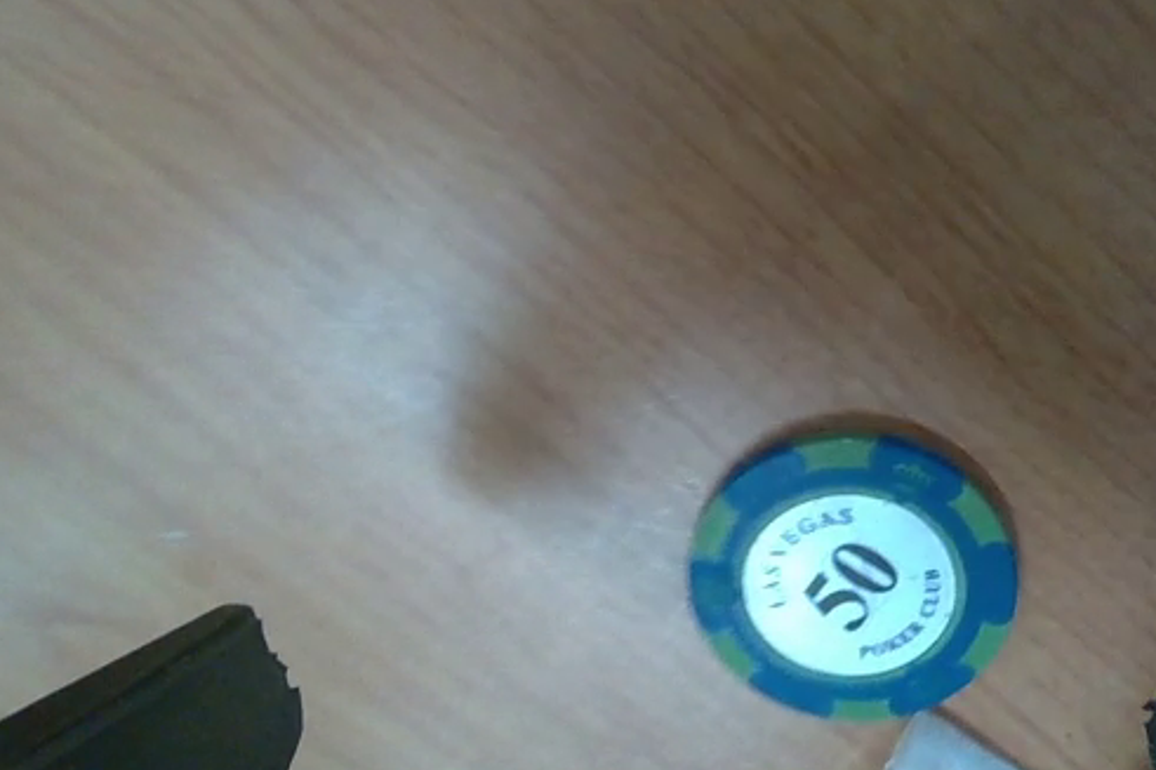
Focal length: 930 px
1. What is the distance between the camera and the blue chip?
11.3 centimetres
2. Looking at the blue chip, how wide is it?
4.0 centimetres
